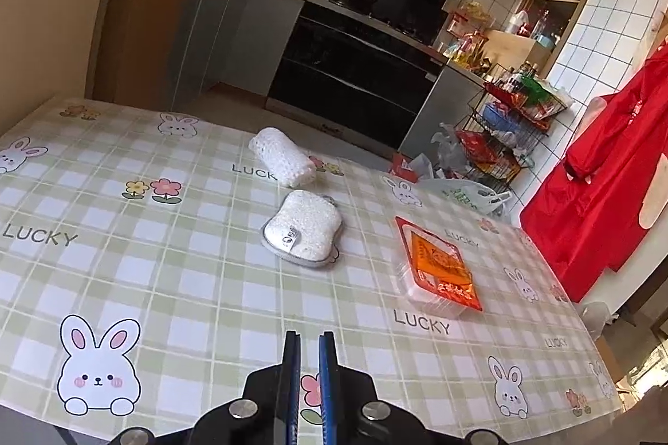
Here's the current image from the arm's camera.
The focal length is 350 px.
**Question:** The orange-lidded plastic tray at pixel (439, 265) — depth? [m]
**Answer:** Approx. 0.44 metres

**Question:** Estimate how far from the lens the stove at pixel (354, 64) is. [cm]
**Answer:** Approx. 190 centimetres

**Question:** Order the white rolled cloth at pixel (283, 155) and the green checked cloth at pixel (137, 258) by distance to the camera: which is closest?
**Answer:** The green checked cloth

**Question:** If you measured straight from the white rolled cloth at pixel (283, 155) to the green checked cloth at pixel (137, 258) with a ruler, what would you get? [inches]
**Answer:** Approx. 11 inches

